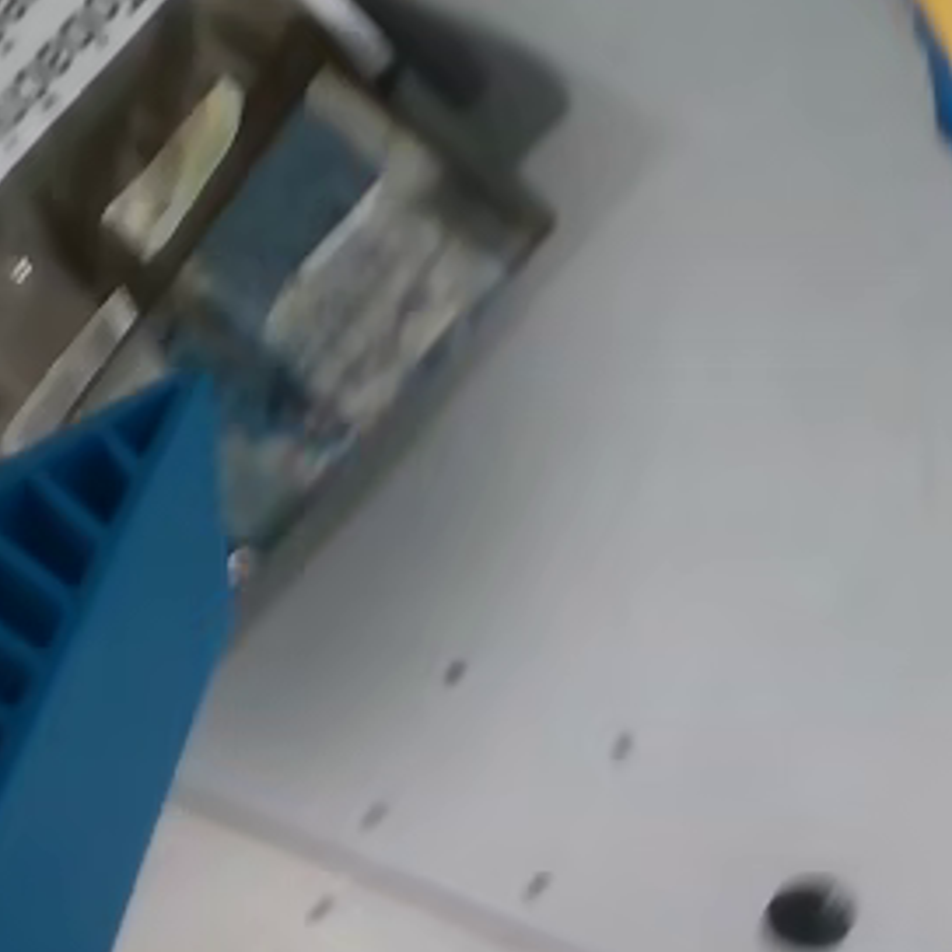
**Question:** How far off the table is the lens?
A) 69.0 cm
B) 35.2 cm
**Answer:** B) 35.2 cm

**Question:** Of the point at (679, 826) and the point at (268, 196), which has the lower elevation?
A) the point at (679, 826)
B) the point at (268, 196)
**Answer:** A) the point at (679, 826)

